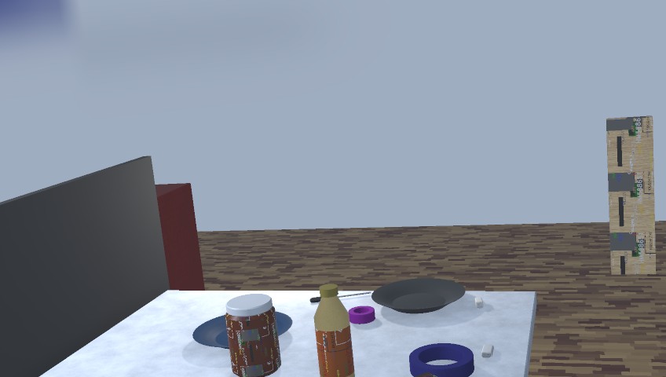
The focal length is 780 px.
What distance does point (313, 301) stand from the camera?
167.8 centimetres

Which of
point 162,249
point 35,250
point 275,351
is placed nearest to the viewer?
point 275,351

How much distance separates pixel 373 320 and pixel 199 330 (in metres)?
0.345

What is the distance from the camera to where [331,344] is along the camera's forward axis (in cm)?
124.5

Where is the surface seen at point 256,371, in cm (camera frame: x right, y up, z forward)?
(-13.0, -30.9, 131.5)

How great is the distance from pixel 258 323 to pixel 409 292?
46.6 cm

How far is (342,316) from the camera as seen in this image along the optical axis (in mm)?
1246

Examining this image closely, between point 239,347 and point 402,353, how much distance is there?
0.287 m

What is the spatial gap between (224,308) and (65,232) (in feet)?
1.260

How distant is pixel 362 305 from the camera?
62.01 inches

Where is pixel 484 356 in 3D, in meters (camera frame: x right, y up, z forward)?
(0.257, -0.285, 1.311)

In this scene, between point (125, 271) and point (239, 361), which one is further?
point (125, 271)

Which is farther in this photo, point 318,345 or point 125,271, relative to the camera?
point 125,271

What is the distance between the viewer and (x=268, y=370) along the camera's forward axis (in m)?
1.322

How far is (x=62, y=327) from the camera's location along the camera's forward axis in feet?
4.900

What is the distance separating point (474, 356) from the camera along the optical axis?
1326 mm

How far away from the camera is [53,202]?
1.483 m
